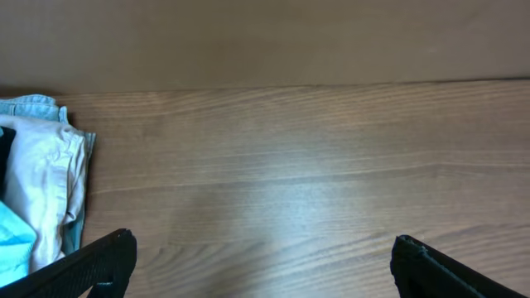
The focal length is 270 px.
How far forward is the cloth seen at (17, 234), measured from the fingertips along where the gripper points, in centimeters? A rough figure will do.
15 cm from the fingertips.
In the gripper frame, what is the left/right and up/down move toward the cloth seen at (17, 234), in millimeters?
Aligning the claw with the cloth seen at (17, 234) in the end effector's frame takes 269 mm to the left and 139 mm down.
